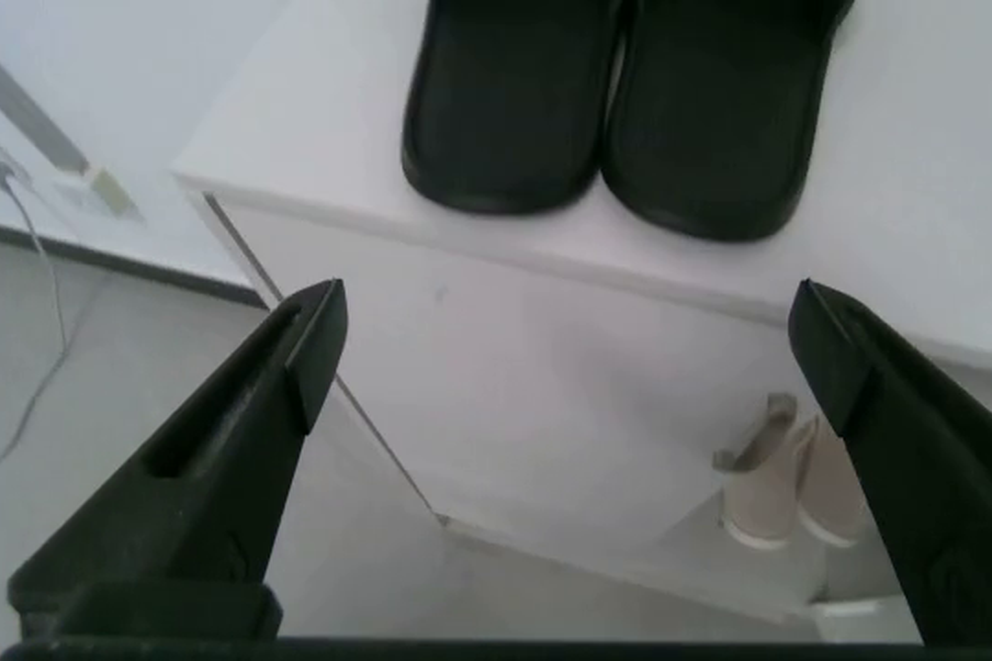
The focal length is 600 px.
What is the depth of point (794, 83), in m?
0.238
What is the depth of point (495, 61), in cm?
24.7
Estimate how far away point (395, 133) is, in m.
0.264
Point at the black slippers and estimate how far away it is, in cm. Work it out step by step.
Position in the image: (506, 101)
Edges: (406, 120), (816, 120)
Span in the image = 816 - 406 = 410 px
Actual span ~ 16.4 cm
Depth = focal length * actual span / span in the image = 600 * 16.4 / 410 = 24.0 cm
